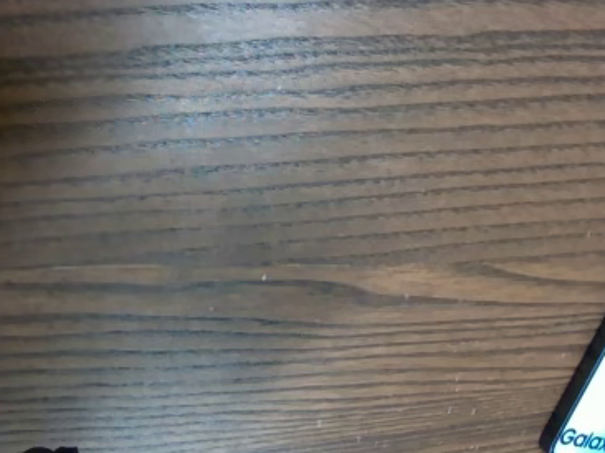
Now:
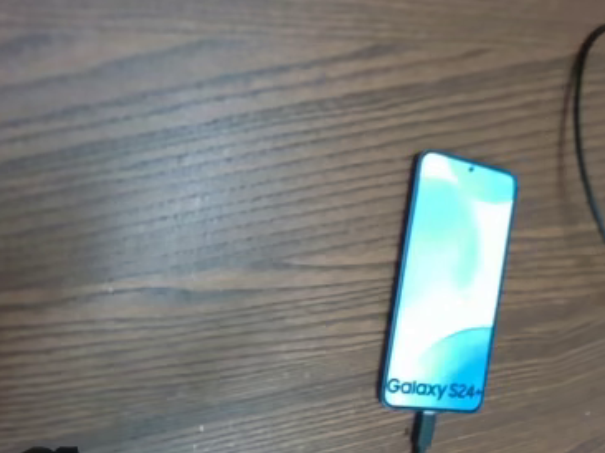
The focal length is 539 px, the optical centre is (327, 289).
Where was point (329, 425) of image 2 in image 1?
out of view
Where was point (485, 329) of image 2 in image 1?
out of view
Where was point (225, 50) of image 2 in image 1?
out of view
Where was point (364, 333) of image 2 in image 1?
[554, 367]
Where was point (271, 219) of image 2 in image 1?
[499, 204]
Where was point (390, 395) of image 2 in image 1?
[560, 447]
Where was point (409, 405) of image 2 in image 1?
out of view
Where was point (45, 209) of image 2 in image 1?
[192, 140]
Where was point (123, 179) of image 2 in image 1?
[317, 110]
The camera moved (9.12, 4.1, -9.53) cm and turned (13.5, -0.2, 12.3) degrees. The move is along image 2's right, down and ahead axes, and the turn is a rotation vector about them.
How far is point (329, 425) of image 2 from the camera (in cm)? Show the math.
Same point in image 1: out of view, so can't triangulate
Estimated depth ≈ 31.8 cm
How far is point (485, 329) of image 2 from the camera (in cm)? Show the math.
Same point in image 1: out of view, so can't triangulate
Estimated depth ≈ 34.6 cm
